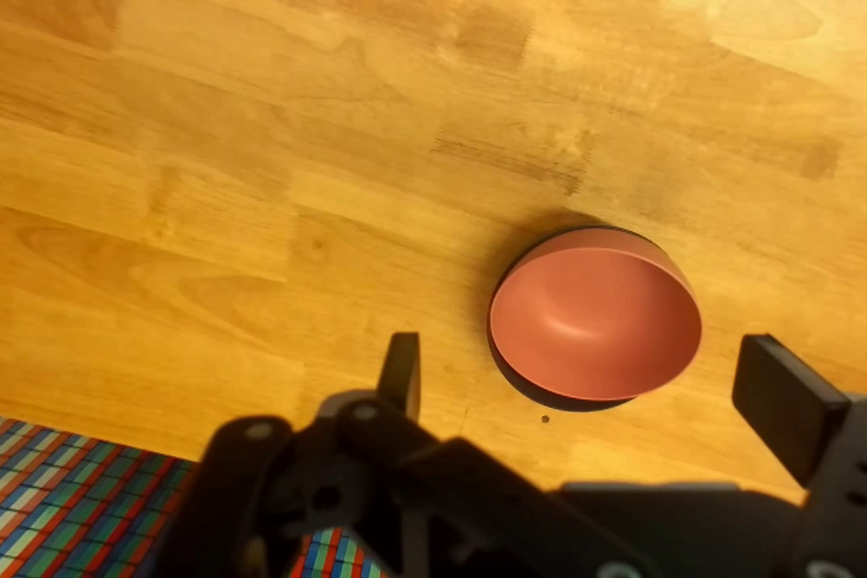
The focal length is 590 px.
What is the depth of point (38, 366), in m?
0.588
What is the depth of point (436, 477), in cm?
8.9
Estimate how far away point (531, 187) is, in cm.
53.9
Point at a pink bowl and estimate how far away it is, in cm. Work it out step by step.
Location: (595, 314)
Edge pixels: (500, 354), (684, 279)
Size in the image = sqrt((684 - 500)^2 + (354 - 279)^2) = 199 px
Actual size: about 17.3 cm
Depth = focal length * actual size / size in the image = 590 * 17.3 / 199 = 51.3 cm
